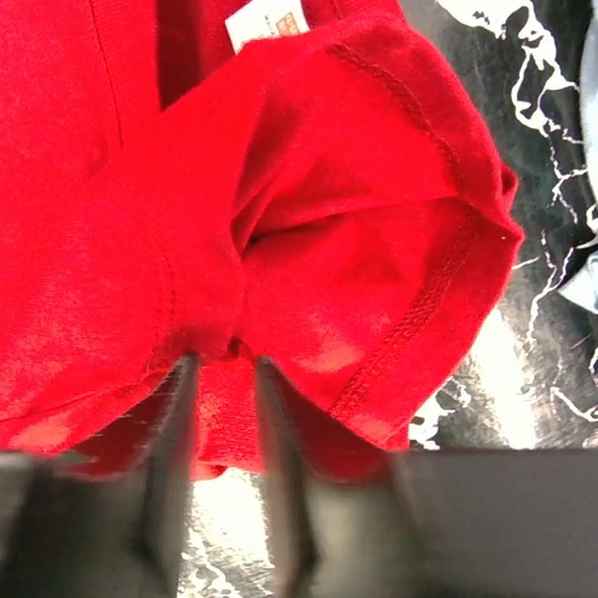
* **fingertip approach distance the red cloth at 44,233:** 0.041 m
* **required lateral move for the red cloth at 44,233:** left
